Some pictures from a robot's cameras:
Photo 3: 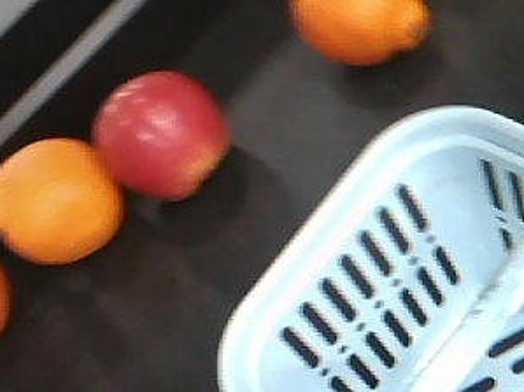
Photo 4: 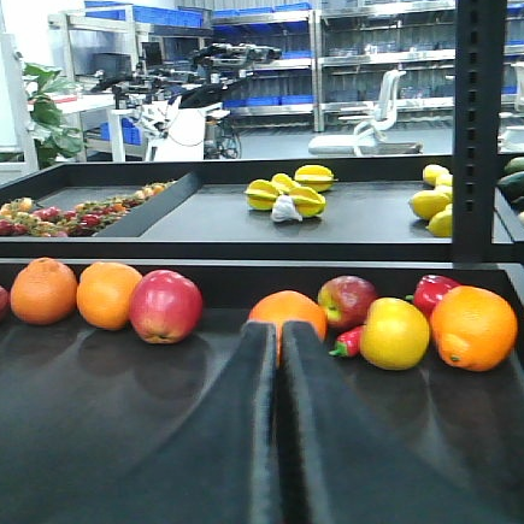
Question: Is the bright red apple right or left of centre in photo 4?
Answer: left

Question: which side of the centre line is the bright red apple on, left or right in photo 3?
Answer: left

